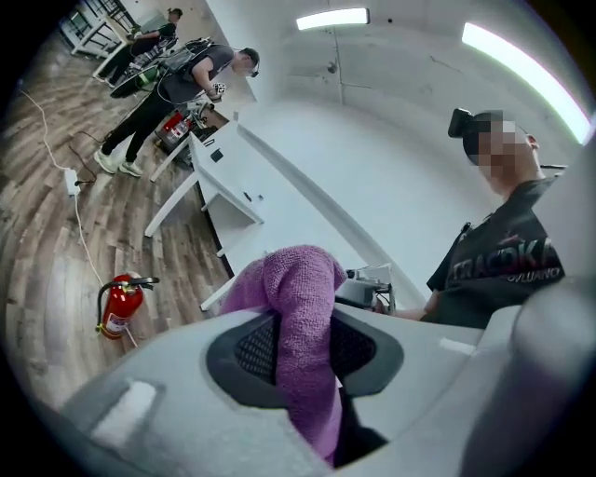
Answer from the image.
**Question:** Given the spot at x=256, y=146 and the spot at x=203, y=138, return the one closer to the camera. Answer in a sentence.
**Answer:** The spot at x=256, y=146 is closer.

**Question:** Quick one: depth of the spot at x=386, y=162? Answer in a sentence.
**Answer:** It's 1.41 m away.

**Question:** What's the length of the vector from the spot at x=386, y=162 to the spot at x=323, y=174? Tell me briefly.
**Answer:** Roughly 0.77 m.

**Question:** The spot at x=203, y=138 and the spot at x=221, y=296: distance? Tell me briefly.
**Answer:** Around 3.80 m.

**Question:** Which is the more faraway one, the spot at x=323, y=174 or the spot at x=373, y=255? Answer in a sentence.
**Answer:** The spot at x=323, y=174 lies farther out.

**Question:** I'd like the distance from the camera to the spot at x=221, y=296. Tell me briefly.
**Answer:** Maybe 0.93 m.

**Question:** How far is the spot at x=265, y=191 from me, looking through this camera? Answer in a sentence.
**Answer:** That's 1.82 m.

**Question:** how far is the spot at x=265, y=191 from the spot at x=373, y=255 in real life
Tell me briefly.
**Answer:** 1.52 m or so.

